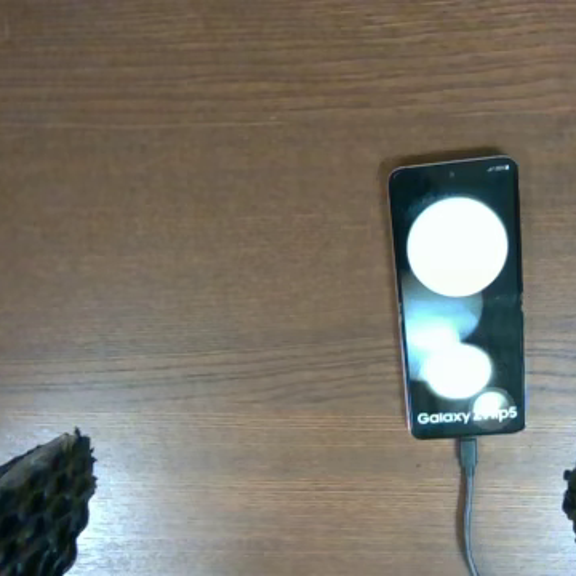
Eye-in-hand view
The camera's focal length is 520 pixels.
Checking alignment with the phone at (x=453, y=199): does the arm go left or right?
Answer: right
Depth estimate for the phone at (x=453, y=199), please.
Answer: about 28.9 centimetres
